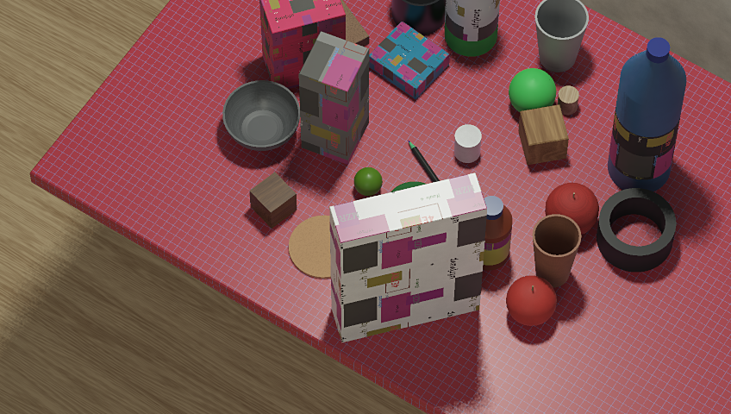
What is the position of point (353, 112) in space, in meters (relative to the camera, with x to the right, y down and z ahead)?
(-0.017, -0.128, 4.044)

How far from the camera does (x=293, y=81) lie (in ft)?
13.721

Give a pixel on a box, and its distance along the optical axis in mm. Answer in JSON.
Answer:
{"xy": [334, 97], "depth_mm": 3994}

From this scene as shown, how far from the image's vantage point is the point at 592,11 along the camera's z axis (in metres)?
4.260

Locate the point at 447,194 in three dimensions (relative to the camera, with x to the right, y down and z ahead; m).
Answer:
(0.105, -0.016, 3.789)

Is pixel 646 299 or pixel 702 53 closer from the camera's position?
pixel 646 299

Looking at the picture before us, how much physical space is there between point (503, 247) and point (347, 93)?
0.297m

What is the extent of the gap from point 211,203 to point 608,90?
0.584 meters

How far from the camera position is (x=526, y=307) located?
3965 millimetres

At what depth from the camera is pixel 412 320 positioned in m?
3.998

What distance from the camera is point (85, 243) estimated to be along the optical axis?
15.930ft

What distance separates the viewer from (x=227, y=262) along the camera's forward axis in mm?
4060

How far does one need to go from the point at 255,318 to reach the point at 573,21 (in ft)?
2.905

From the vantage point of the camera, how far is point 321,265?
4.054m

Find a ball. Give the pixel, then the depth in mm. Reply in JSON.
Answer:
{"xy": [532, 90], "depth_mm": 4122}

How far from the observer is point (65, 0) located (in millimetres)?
5087

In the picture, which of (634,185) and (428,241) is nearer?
(428,241)

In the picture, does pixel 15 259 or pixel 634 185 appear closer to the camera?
pixel 634 185

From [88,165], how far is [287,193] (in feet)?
0.956
